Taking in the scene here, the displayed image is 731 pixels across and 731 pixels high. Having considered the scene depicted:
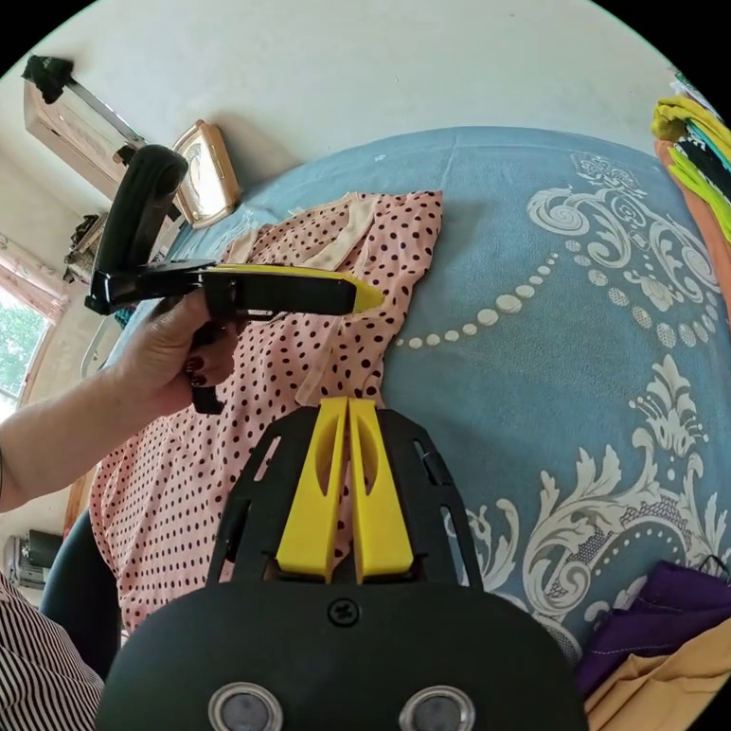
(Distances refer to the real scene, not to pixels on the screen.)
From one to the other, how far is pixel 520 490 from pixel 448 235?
0.899 feet

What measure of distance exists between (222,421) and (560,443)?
33.0cm

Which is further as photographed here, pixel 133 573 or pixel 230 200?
pixel 230 200

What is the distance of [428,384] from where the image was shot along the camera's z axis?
20.9cm

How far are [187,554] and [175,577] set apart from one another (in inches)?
1.69

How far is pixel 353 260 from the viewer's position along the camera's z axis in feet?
1.094

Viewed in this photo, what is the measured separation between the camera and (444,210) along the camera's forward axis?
0.318m

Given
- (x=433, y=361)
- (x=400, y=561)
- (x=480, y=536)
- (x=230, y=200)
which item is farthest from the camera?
(x=230, y=200)

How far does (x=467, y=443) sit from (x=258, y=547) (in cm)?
15.6

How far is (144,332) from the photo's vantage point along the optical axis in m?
0.141

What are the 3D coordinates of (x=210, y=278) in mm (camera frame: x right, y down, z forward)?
(-88, -54, 136)

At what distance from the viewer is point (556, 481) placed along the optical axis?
13.4cm

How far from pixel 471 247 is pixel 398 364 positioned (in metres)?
0.159

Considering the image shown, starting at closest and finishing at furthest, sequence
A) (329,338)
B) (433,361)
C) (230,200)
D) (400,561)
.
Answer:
(400,561) < (433,361) < (329,338) < (230,200)

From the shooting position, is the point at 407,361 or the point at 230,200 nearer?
the point at 407,361

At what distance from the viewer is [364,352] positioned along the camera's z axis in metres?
0.240

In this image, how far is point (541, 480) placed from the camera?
139 mm

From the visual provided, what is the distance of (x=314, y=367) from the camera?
0.252 m

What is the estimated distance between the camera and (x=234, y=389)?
0.297m

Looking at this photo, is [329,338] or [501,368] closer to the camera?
[501,368]

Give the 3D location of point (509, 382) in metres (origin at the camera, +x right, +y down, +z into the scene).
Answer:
(0.107, 0.009, 0.182)

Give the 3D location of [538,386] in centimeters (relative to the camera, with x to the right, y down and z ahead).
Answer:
(12.6, 1.1, 17.1)

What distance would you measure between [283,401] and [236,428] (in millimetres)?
68
